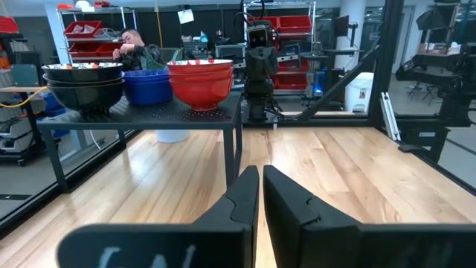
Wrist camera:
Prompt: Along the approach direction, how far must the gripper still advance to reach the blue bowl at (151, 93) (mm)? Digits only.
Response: 380

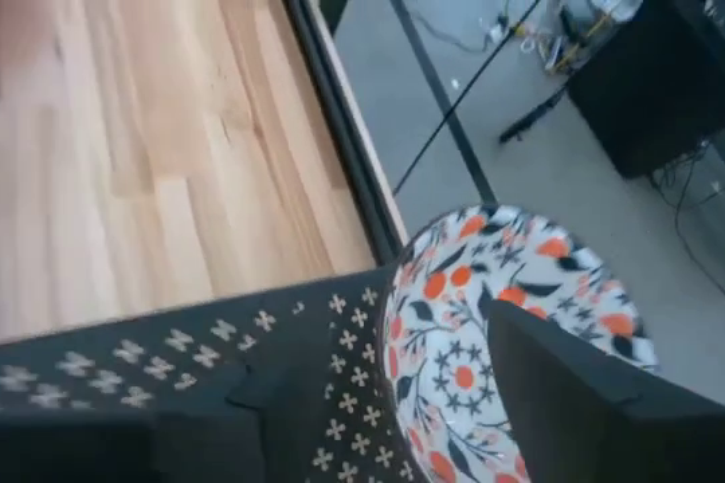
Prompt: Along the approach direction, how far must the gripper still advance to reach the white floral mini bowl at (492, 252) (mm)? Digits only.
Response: 81

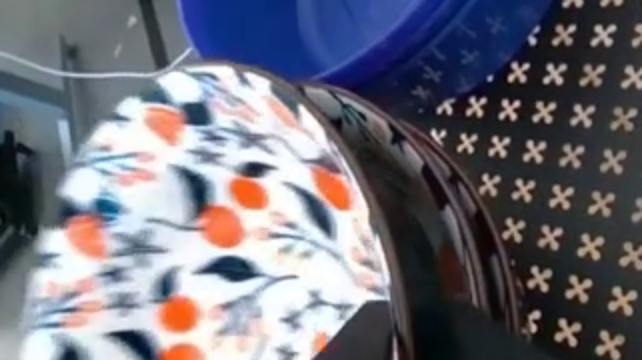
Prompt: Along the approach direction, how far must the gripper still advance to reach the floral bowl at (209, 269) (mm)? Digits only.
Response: 36

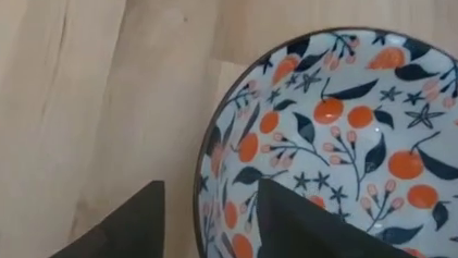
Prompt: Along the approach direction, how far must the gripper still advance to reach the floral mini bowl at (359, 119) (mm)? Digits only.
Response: 48

